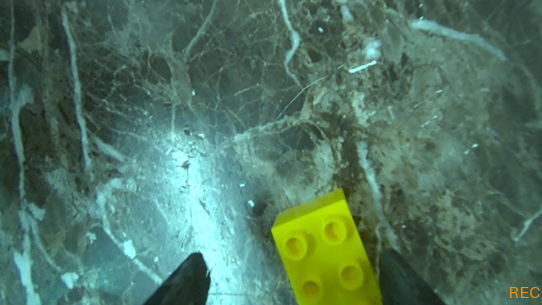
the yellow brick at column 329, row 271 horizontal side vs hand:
right
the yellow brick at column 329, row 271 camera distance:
9.2 centimetres
